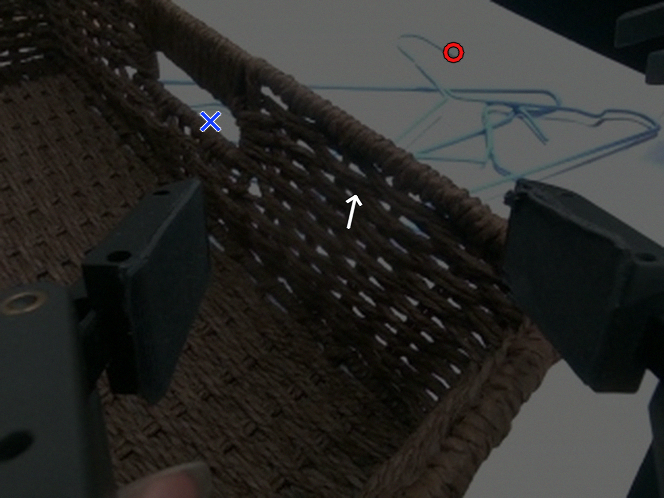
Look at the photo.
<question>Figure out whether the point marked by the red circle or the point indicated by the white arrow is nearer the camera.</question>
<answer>The point indicated by the white arrow.</answer>
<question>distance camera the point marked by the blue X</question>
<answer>0.332 m.</answer>
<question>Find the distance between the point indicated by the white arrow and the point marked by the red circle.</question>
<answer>0.387 m.</answer>
